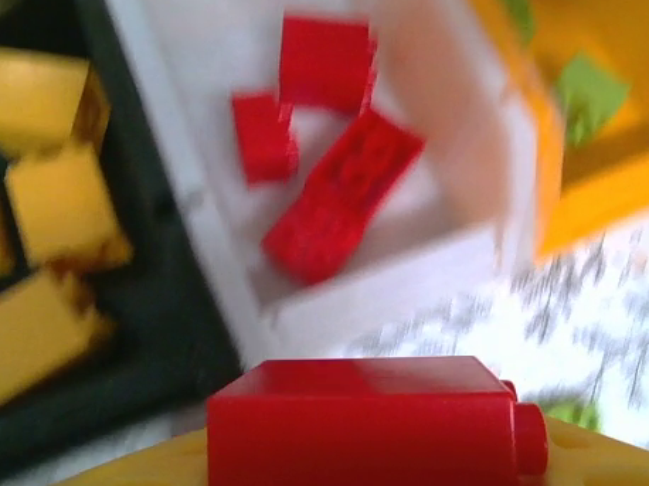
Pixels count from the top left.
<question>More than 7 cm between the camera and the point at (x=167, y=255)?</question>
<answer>Yep.</answer>
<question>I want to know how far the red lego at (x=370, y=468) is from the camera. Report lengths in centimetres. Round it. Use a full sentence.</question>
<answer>The distance between the lens and the red lego at (x=370, y=468) is 7 cm.</answer>
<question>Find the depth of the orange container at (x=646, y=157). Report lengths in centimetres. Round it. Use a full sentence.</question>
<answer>From the lens, the orange container at (x=646, y=157) is about 22 cm away.</answer>
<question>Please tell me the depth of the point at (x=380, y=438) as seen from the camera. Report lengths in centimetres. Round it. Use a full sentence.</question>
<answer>The image puts the point at (x=380, y=438) at a depth of 7 cm.</answer>
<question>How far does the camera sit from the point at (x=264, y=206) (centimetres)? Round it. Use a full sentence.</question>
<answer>The point at (x=264, y=206) appears at a camera distance of 25 cm.</answer>
